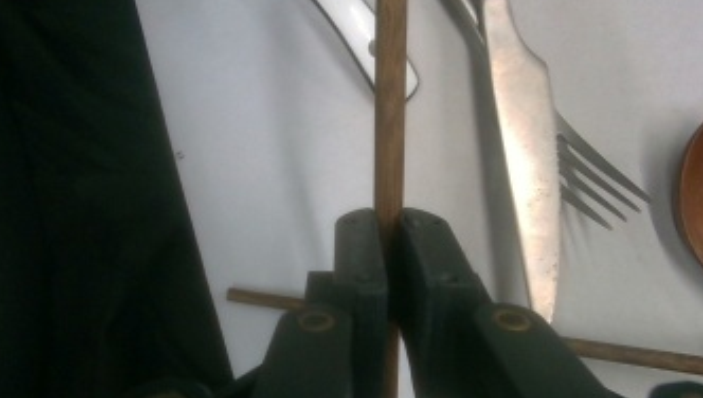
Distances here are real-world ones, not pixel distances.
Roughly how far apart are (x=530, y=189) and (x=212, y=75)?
11.9cm

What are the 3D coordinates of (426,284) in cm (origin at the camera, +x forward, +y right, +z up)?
(7.0, 1.1, -1.3)

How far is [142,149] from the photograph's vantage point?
0.688 feet

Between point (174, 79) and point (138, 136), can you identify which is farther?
point (138, 136)

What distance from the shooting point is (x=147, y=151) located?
0.688 ft

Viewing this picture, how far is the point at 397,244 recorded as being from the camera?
8.8cm

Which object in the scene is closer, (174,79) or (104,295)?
(174,79)

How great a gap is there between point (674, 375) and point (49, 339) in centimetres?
24.9

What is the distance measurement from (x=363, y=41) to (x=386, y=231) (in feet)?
0.31

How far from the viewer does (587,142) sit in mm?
175

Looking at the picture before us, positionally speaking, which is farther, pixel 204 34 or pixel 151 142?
pixel 151 142

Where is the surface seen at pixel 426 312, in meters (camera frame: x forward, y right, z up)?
(0.070, 0.011, -0.017)

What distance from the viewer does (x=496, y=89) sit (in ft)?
0.54

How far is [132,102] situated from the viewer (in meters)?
0.21

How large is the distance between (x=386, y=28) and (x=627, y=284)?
0.14 m

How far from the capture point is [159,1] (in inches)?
6.63

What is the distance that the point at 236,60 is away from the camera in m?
0.17

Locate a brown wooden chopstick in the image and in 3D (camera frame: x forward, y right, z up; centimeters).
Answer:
(388,87), at (8.4, 0.7, 2.0)
